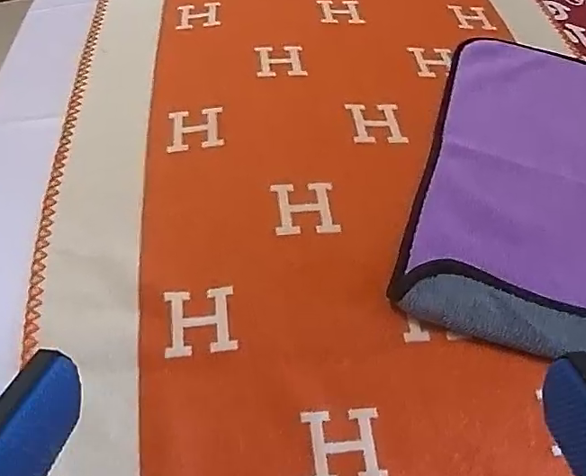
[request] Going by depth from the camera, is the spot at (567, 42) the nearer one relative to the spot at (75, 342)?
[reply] No
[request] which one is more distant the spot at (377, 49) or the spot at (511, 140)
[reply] The spot at (377, 49)
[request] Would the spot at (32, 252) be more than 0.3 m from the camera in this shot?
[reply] Yes
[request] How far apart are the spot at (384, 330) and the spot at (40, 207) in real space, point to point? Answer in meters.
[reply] 0.271 m
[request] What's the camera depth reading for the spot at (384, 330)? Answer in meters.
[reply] 0.347 m
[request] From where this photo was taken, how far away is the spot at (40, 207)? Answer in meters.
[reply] 0.398 m
